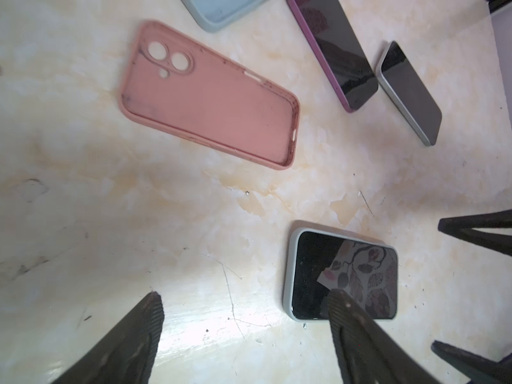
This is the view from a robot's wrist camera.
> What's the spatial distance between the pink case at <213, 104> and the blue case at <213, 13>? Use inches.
3 inches
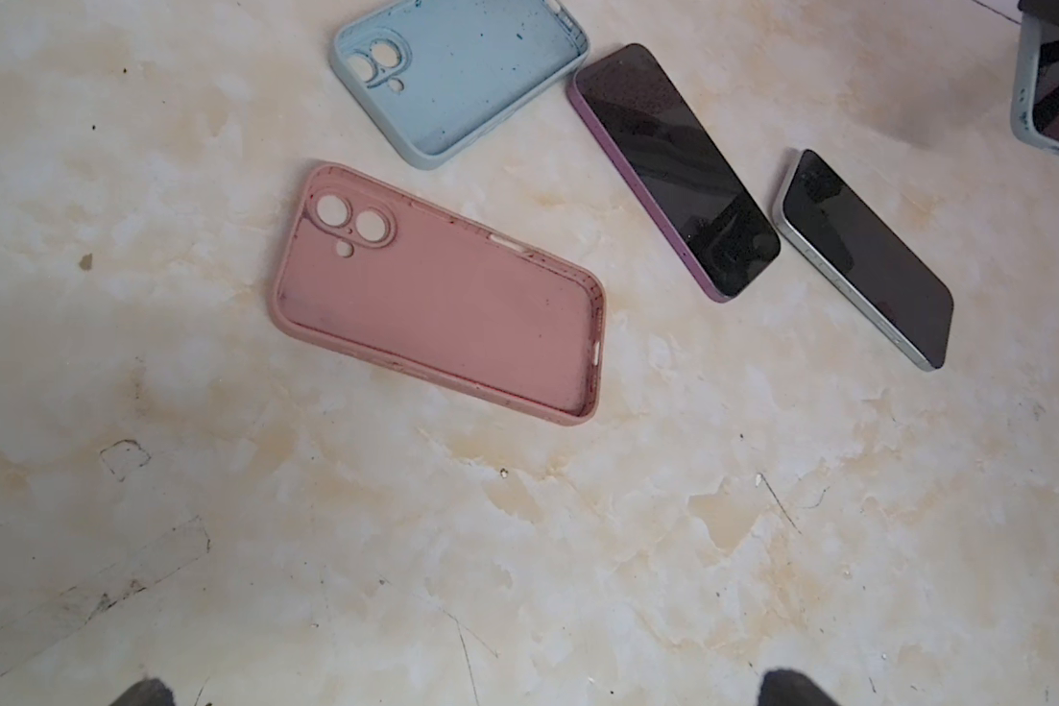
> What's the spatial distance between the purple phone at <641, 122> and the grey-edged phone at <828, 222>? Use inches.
6 inches
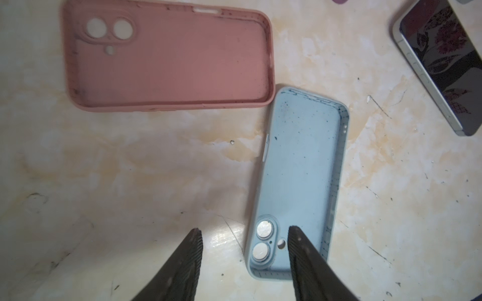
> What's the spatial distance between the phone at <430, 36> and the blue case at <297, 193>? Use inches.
8 inches
